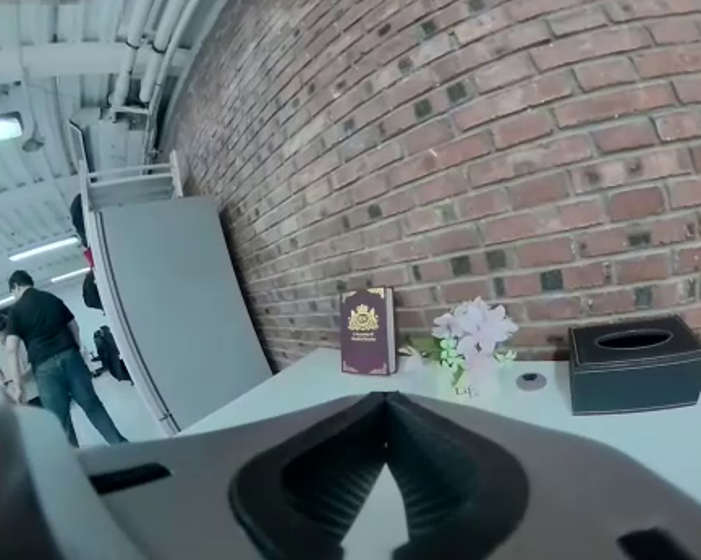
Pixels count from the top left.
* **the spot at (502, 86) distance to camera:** 32.1 centimeters
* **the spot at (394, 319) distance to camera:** 59.8 centimeters
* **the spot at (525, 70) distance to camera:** 28.3 centimeters
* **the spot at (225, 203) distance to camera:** 113.1 centimeters
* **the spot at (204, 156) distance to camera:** 118.9 centimeters
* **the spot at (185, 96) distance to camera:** 127.4 centimeters
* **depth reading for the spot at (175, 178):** 134.3 centimeters
